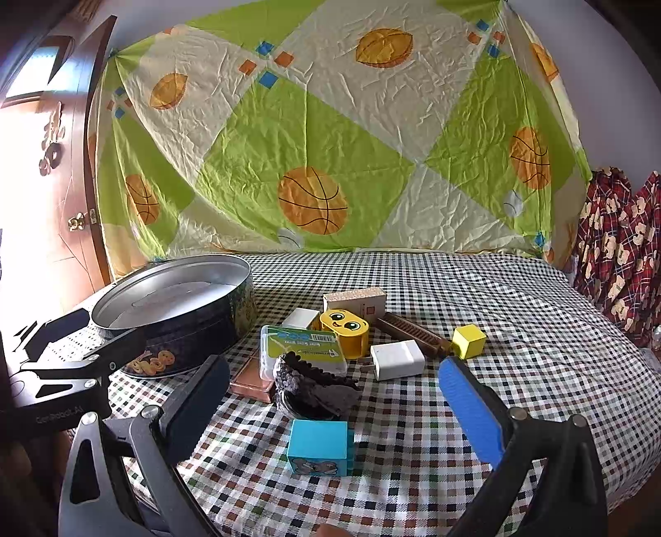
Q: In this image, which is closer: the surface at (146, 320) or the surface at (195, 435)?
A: The surface at (195, 435).
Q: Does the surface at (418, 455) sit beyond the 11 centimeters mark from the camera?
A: Yes
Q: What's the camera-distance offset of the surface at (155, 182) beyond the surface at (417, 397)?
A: The gap is 33.5 centimeters.
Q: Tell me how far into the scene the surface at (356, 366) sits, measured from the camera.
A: I'd estimate 25.1 centimeters.
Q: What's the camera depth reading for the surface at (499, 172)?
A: Around 45.6 centimeters.
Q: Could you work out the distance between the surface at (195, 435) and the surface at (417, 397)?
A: ~19.1 centimeters
